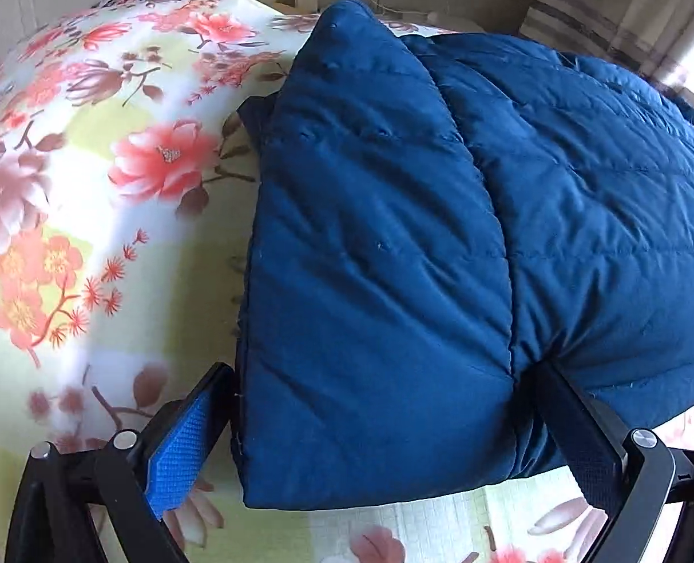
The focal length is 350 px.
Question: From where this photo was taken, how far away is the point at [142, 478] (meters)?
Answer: 0.063

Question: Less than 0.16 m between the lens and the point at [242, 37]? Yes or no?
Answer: No

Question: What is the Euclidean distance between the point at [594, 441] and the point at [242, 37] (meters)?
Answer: 0.412

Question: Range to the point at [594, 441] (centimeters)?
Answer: 6.6

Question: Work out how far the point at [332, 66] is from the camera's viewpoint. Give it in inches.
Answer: 5.5

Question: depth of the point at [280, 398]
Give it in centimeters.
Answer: 9.1

